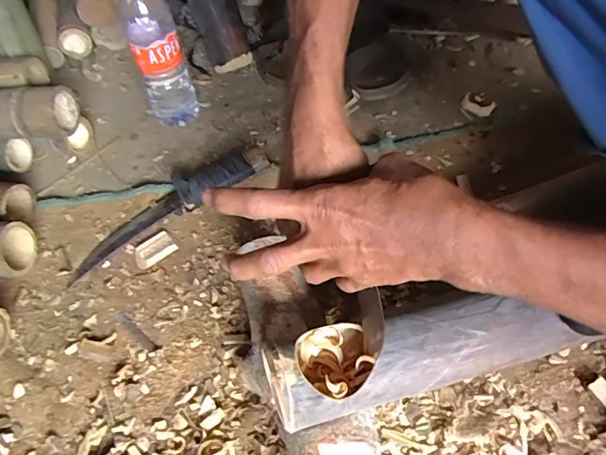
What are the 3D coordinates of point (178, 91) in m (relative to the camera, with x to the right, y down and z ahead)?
(-0.186, -0.203, 0.703)

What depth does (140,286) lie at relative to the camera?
0.573 meters

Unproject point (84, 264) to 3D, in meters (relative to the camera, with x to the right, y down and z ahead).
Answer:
(-0.271, 0.045, 0.589)

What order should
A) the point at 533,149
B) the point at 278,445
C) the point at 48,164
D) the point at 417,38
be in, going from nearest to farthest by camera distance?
the point at 278,445 → the point at 533,149 → the point at 48,164 → the point at 417,38

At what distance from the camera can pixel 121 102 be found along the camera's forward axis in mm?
774

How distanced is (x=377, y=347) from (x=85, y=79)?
0.683m

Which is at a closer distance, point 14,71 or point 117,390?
point 117,390

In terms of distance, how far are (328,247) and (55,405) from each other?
362 millimetres

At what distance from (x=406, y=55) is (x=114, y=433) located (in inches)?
26.33

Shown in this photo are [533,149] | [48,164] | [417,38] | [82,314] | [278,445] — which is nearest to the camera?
[278,445]

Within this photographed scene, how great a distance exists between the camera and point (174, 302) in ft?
1.827

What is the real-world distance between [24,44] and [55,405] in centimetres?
52.0

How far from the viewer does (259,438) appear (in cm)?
46.4

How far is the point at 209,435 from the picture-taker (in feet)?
1.524

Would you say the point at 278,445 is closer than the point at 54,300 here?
Yes

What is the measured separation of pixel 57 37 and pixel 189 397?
2.029ft

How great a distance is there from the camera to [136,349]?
525mm

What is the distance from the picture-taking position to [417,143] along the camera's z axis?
0.664 metres

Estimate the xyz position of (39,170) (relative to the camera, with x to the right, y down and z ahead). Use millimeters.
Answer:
(-387, -84, 693)

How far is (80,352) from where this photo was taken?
521mm

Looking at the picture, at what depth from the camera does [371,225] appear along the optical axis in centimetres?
31.1

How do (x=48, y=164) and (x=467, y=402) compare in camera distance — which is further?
(x=48, y=164)

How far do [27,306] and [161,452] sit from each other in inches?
9.66
